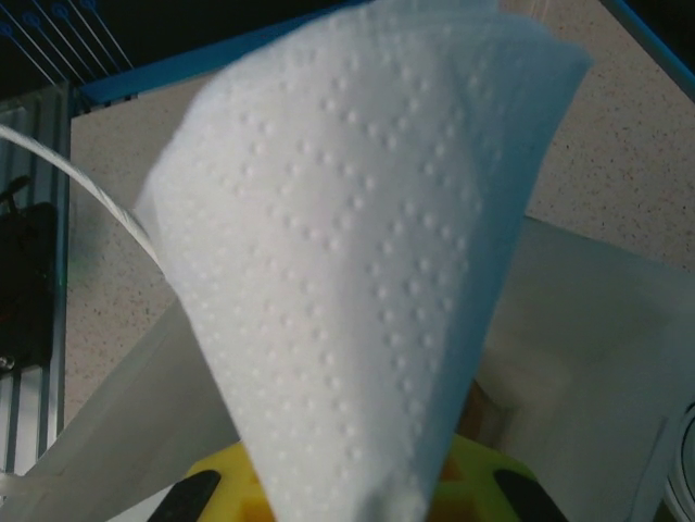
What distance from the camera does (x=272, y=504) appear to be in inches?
2.26

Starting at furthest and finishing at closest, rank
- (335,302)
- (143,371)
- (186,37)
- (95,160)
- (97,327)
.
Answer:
(186,37), (95,160), (97,327), (143,371), (335,302)

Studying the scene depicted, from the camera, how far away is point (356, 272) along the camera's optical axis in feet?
0.176

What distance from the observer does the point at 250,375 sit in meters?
0.060

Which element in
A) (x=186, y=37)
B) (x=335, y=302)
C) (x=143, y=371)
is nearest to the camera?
(x=335, y=302)

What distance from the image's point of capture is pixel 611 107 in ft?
1.520

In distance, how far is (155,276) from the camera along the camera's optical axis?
1.458 feet

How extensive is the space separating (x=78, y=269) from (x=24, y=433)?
167mm

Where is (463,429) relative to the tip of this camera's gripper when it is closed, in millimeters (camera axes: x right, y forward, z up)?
(91, 250, -98)

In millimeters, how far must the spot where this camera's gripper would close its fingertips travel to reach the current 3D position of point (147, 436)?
87

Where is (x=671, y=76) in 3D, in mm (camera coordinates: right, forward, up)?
(363, 474, 212)

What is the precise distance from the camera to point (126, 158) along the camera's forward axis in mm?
523

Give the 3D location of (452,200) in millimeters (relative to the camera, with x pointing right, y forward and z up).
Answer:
(13, 54, 8)

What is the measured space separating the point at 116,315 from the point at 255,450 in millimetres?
430

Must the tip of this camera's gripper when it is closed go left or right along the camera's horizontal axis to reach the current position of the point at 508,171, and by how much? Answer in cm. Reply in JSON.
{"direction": "right", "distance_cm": 2.0}

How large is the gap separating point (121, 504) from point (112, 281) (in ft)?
1.192

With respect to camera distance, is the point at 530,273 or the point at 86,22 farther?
the point at 86,22

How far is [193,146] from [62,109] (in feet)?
2.198

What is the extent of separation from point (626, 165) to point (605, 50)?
17.1cm

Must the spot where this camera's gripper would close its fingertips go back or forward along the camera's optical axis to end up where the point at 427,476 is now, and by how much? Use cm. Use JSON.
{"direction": "back", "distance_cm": 3.6}

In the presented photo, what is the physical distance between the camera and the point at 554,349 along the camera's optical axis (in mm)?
188

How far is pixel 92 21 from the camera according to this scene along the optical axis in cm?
54.6

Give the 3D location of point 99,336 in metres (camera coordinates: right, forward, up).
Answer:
(-0.250, 0.423, -0.071)

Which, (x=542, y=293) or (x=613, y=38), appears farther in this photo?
(x=613, y=38)

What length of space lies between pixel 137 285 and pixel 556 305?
414 mm

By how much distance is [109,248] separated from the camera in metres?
0.467

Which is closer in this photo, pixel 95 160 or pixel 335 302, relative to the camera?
pixel 335 302
